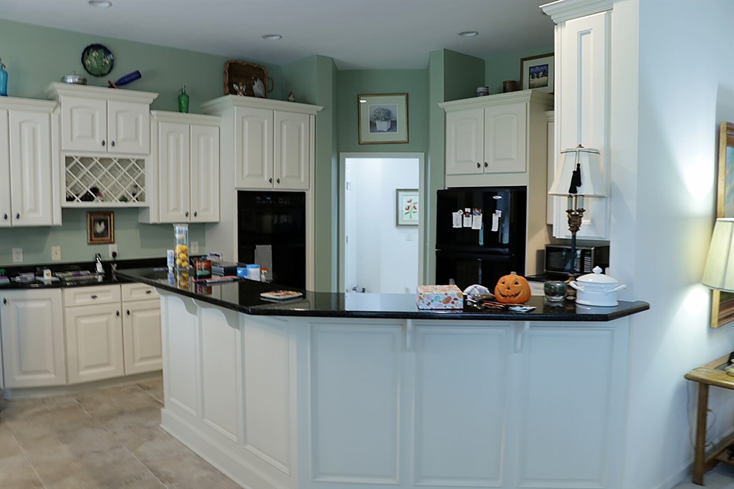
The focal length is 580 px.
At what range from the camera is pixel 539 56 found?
17.4ft

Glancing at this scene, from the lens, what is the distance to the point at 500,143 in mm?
4891

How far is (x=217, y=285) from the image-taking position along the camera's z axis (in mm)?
3236

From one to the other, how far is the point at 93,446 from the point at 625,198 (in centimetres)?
331

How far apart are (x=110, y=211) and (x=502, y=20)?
3.63m

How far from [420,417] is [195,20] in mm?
3514

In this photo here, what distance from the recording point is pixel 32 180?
4.40 m

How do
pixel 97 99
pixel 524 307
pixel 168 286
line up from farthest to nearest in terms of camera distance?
pixel 97 99
pixel 168 286
pixel 524 307

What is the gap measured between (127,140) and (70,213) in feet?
2.60

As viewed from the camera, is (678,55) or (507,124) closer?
(678,55)

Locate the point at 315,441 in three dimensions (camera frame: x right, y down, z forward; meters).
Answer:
(-0.24, 0.91, 2.69)

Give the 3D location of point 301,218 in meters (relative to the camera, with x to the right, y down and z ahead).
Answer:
(-0.62, -0.25, 5.55)

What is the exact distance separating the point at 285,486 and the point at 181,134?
335 centimetres

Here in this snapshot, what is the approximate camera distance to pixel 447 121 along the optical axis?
531 cm

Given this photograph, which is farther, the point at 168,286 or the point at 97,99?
the point at 97,99

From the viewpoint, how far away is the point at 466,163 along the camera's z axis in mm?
5168

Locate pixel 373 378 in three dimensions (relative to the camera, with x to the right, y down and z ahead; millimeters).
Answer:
(28, 608, 2648)

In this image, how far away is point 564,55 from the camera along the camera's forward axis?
2879mm

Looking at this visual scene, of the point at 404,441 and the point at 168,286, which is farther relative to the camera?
the point at 168,286

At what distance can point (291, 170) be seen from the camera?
5.45 metres

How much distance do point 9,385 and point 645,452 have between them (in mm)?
4242

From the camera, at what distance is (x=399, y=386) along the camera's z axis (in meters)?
2.63

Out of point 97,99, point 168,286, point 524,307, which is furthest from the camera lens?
point 97,99
